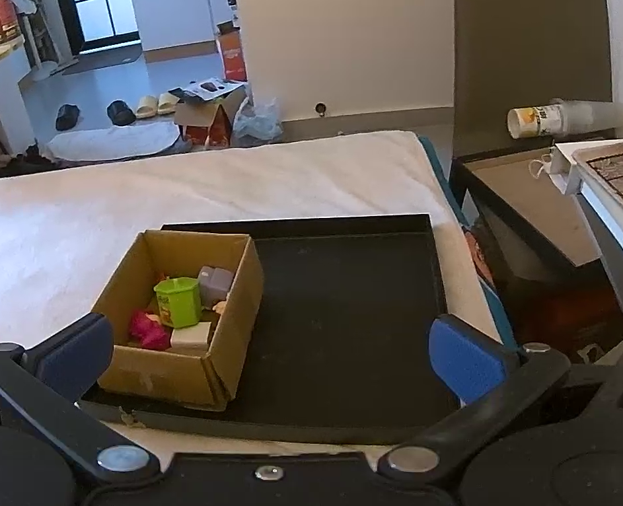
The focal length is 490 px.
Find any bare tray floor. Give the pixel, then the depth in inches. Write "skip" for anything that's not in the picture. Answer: [348, 324], 22.1 inches
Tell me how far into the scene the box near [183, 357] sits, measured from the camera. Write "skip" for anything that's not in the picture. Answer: 16.3 inches.
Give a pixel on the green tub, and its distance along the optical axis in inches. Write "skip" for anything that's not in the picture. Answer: [178, 299], 20.7 inches
